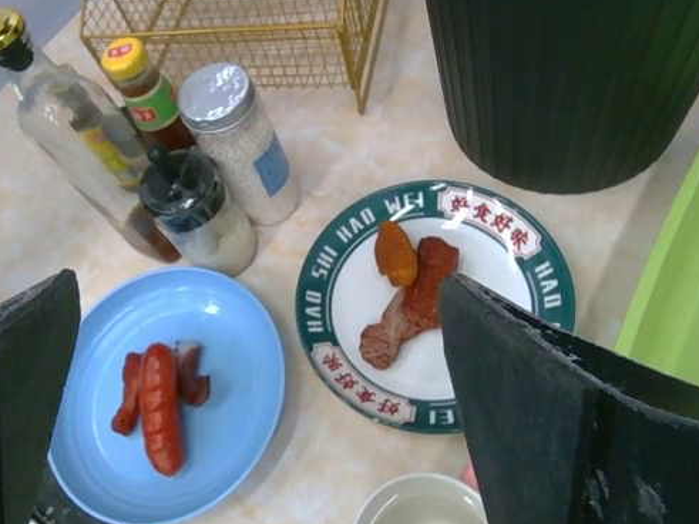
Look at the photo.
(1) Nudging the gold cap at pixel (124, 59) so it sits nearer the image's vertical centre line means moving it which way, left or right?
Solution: Right.
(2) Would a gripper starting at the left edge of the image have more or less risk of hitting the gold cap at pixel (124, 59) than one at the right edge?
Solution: More.
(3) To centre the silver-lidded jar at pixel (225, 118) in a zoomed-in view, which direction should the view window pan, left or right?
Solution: Left.
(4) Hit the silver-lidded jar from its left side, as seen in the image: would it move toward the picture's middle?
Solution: Yes.
